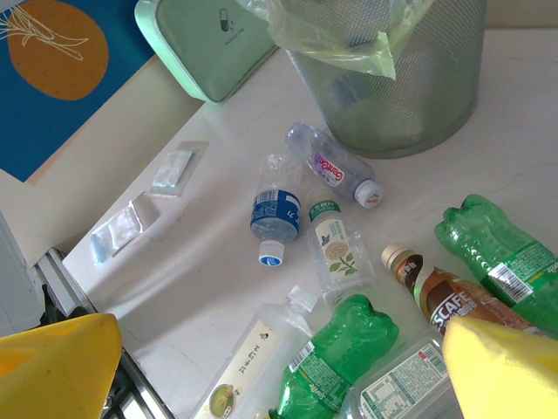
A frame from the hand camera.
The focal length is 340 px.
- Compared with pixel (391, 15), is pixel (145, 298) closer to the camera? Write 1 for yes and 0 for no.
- 0
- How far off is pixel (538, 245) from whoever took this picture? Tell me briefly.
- 28.9 cm, roughly.
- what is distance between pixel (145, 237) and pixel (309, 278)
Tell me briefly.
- roughly 32.4 cm
